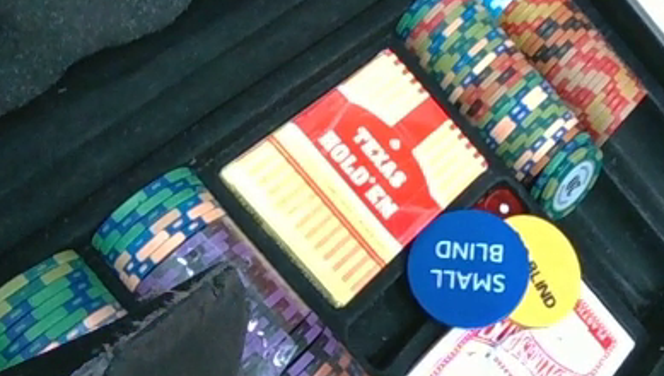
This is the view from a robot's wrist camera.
1. Depth to the blue disc at (x=470, y=269), please. [centimeters]
28.6 cm
2. Who's closer to the camera, the spot at (x=291, y=334) or the yellow disc at (x=557, y=276)?
the spot at (x=291, y=334)
3. What distance is the red card deck at (x=361, y=175) from the camera at? [centimeters]
28.8 cm
4. What depth does the camera see the spot at (x=291, y=195) at? [centimeters]
27.7 cm
